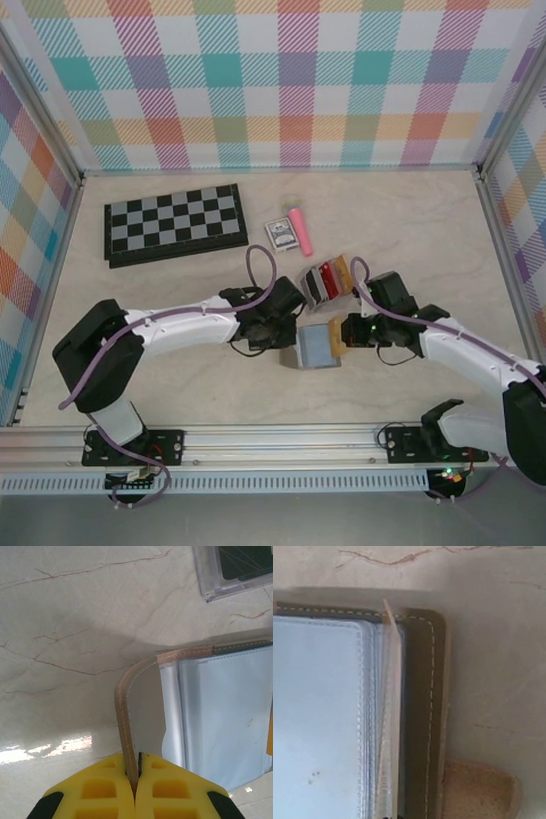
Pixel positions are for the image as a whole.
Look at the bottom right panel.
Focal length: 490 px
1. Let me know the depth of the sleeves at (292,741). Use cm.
approximately 15.0 centimeters
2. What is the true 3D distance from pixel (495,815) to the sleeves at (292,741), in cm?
approximately 6.4 centimeters
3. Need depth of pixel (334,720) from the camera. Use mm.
approximately 144 millimeters
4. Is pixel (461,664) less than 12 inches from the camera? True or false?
true
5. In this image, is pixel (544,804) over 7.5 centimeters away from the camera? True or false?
true
